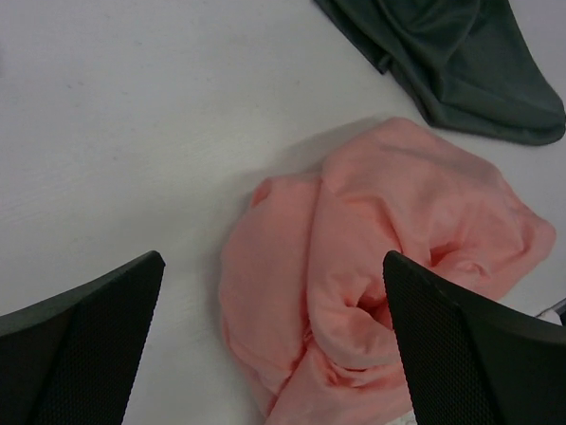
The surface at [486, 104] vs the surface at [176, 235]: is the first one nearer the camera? no
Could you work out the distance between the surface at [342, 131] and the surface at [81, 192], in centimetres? about 21.8 centimetres
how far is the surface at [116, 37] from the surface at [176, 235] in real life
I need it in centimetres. about 15.6 centimetres
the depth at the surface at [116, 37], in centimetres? about 27.8 centimetres
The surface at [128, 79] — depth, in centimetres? about 28.0 centimetres
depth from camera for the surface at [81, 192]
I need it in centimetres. about 26.7 centimetres
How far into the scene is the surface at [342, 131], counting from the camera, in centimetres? about 33.3 centimetres
